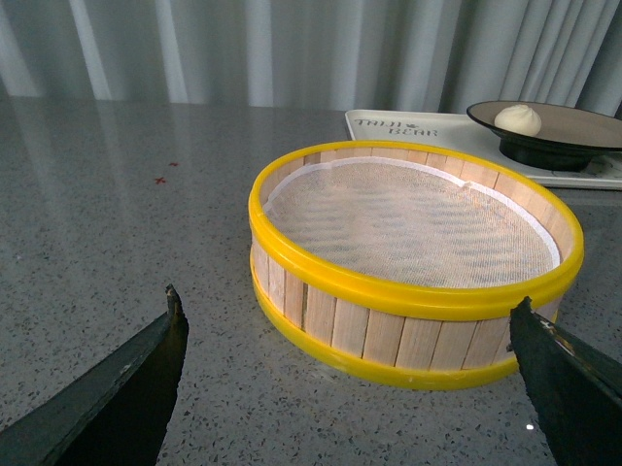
Query: How far must the jaws travel forward to reach the level of the yellow-rimmed wooden steamer basket at <411, 335>?
Result: 6.3 cm
Query: is the yellow-rimmed wooden steamer basket at <411, 335> on the gripper's right side
Result: Yes
Query: In the gripper's camera frame: up or down to point at the yellow-rimmed wooden steamer basket at <411, 335>?
Result: Down
